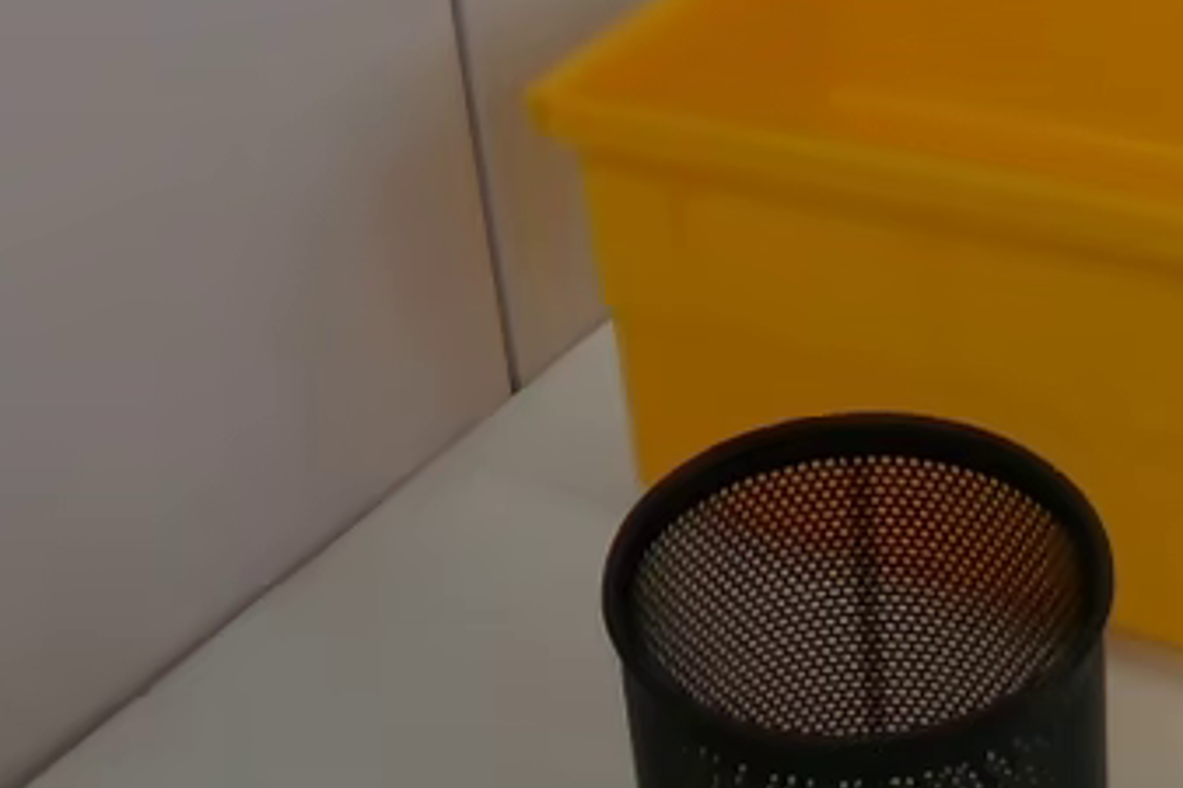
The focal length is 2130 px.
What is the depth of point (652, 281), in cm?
47.9
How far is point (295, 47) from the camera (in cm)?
47.7
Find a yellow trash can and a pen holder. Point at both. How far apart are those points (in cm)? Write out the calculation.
Yellow trash can: at (1104, 257), depth ≈ 41.6 cm
Pen holder: at (859, 670), depth ≈ 39.6 cm
Offset in the image plane ≈ 8.9 cm
Depth offset = 41.6 - 39.6 = 2.0 cm
Total distance = √(offset in the image plane² + depth offset²) = √(8.9² + 2.0²) = 9.1 cm
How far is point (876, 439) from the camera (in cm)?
37.8
